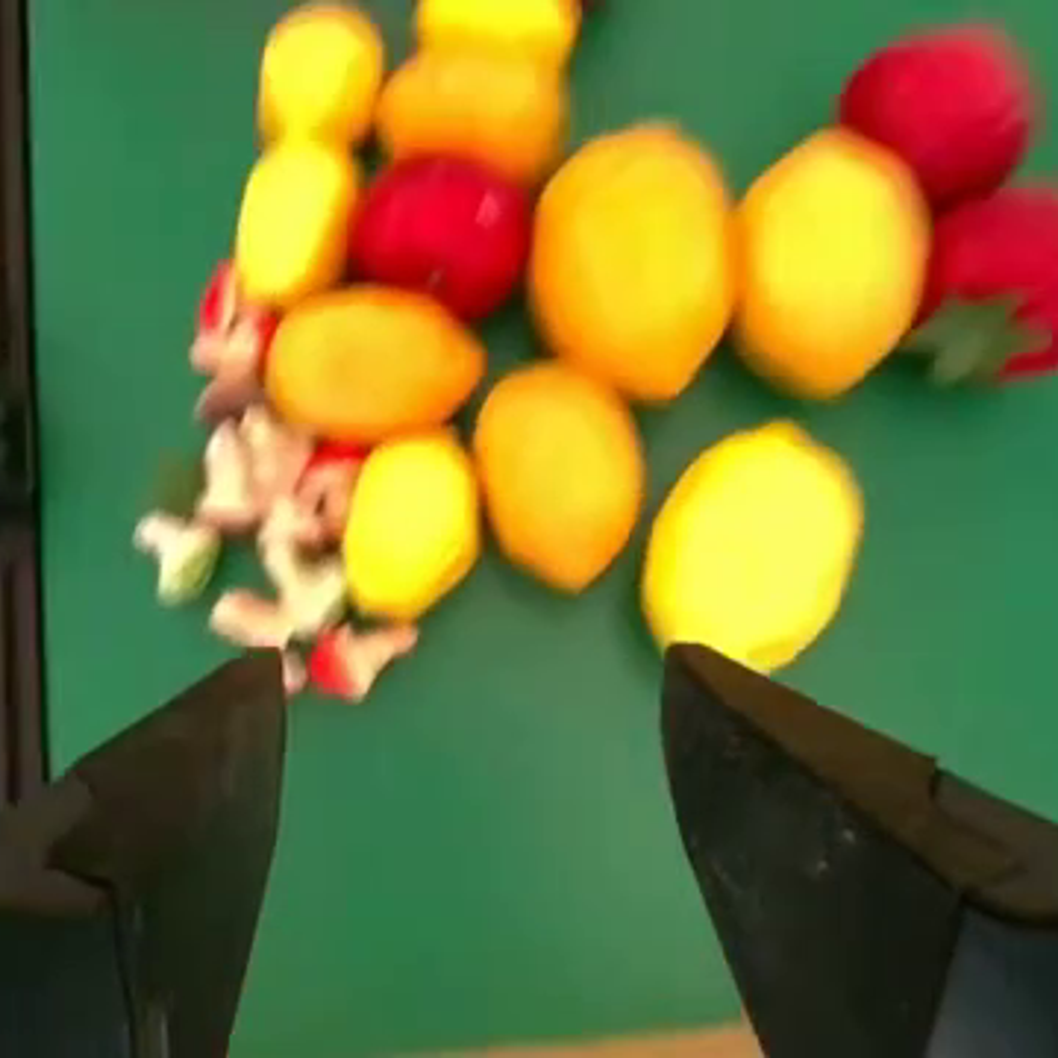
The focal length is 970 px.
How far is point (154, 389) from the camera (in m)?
0.409
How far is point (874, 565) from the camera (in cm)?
36.9
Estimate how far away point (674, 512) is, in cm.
33.7
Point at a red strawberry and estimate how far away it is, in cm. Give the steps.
Pixel: (1024, 248)
Opposite edges: (1013, 186), (1013, 377)
Apparent size = 377 - 186 = 191 px
True size ≈ 6.9 cm
Distance from the camera = focal length × true size / apparent size = 970 × 6.9 / 191 = 35.0 cm
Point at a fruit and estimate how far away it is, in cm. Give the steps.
Pixel: (633, 260)
Opposite edges: (631, 130), (631, 395)
Apparent size = 395 - 130 = 265 px
True size ≈ 9.6 cm
Distance from the camera = focal length × true size / apparent size = 970 × 9.6 / 265 = 35.1 cm
